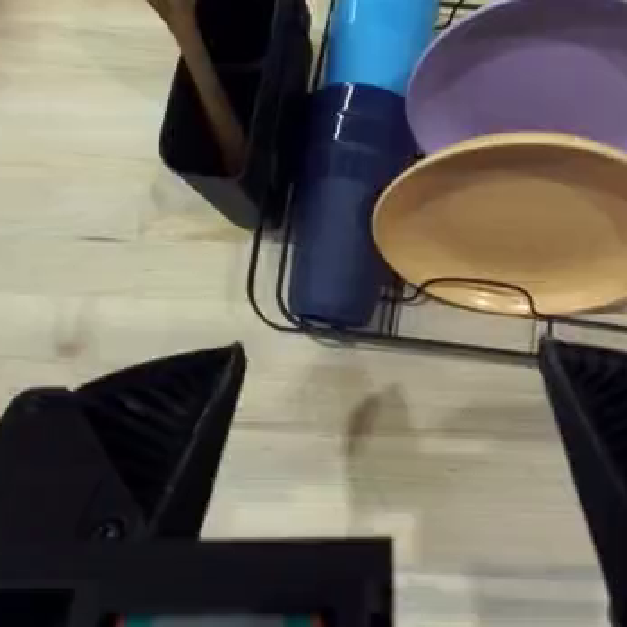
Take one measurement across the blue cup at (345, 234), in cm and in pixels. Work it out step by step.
Physical size ≈ 15.0 cm
Edges: (331, 324), (369, 87)
Size in pixels = √((369 − 331)² + (324 − 87)²) = 240 px
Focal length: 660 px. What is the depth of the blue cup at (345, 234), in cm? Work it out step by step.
Depth = focal length × physical size / size in pixels = 660 × 15.0 / 240 = 41.2 cm
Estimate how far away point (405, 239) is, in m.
0.409
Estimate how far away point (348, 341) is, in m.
0.468
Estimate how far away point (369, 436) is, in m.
0.453
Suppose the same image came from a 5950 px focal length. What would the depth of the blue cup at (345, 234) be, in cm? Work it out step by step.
Depth = focal length × physical size / size in pixels = 5950 × 15.0 / 240 = 371.9 cm
